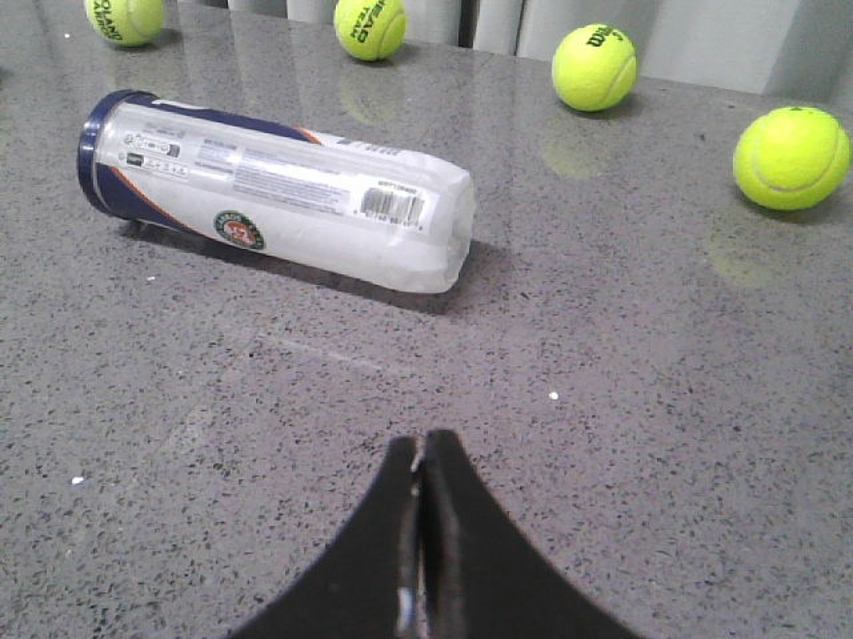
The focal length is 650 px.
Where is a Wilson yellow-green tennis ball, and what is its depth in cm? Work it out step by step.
Pixel: (792, 153)
Edge pixels: (791, 107), (791, 209)
Apparent span = 209 - 107 = 102 px
Actual span ≈ 6.4 cm
Distance = focal length · actual span / apparent span = 650 · 6.4 / 102 = 40.8 cm
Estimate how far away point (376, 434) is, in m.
0.292
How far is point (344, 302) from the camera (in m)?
0.358
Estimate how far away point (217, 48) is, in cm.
63.6
